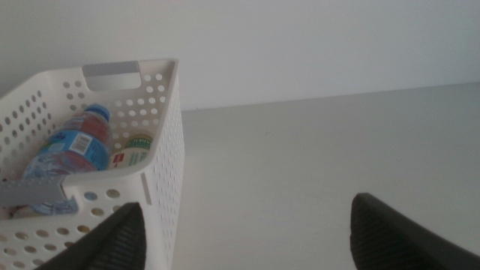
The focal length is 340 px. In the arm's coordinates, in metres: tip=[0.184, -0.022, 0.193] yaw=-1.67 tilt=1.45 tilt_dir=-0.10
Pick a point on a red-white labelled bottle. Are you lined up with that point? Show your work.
Red-white labelled bottle: at (134, 150)
Spot straight below the gripper: below the image
Error right in the image ≈ -0.140 m
Error up in the image ≈ 0.286 m
Image right, in the arm's axes = (cos(yaw), sin(yaw)) = (cos(-1.67), sin(-1.67)) = (-0.099, -0.995)
Image up, in the arm's axes = (-sin(yaw), cos(yaw)) = (0.995, -0.099)
Move = error right × image right + error up × image up = -0.140 × (-0.099, -0.995) + 0.286 × (0.995, -0.099) = (0.298, 0.111) m
New position = tip + move = (0.184, -0.022) + (0.298, 0.111) = (0.482, 0.089) m
Distance to move = √(0.298² + 0.111²) = 0.318 m
Lined up (within 0.02 m)? 0.318 ≥ 0.02, so no
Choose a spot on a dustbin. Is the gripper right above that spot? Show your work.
Dustbin: at (162, 142)
Spot straight below the gripper: below the image
Error right in the image ≈ -0.070 m
Error up in the image ≈ 0.161 m
Image right, in the arm's axes = (cos(yaw), sin(yaw)) = (cos(-1.67), sin(-1.67)) = (-0.099, -0.995)
Image up, in the arm's axes = (-sin(yaw), cos(yaw)) = (0.995, -0.099)
Move = error right × image right + error up × image up = -0.070 × (-0.099, -0.995) + 0.161 × (0.995, -0.099) = (0.167, 0.054) m
New position = tip + move = (0.184, -0.022) + (0.167, 0.054) = (0.351, 0.032) m
Distance to move = √(0.167² + 0.054²) = 0.176 m
Lined up (within 0.02 m)? 0.176 ≥ 0.02, so no
